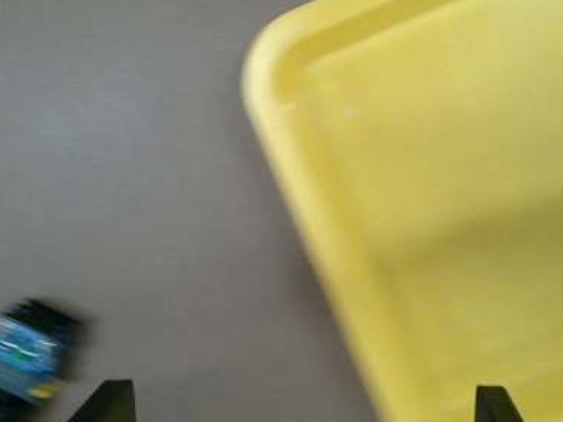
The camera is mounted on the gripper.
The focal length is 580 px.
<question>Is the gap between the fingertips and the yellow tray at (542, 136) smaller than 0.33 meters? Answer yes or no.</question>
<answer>yes</answer>
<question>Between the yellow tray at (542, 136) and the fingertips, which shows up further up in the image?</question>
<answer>the yellow tray at (542, 136)</answer>
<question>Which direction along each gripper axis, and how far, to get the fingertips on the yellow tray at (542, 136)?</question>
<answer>right 0.119 meters, up 0.068 meters and forward 0.162 meters</answer>
